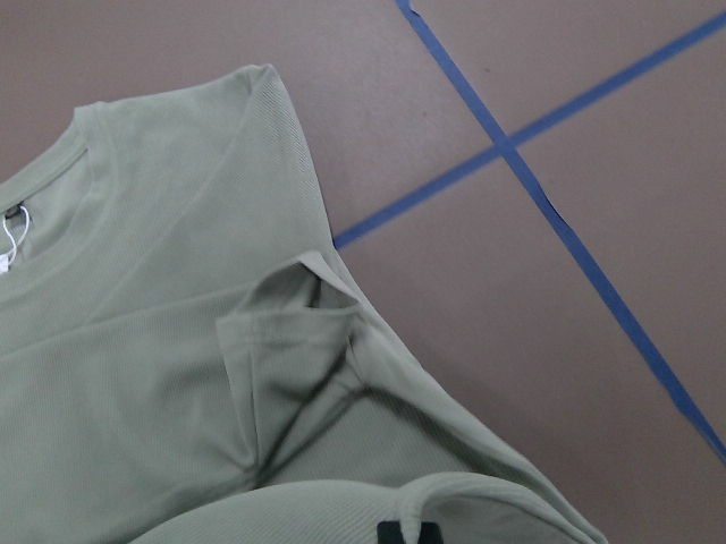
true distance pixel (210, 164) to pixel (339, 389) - 19.6 cm
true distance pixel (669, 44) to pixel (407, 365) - 28.5 cm
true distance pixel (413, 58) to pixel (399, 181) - 10.0 cm
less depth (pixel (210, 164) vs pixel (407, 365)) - pixel (407, 365)
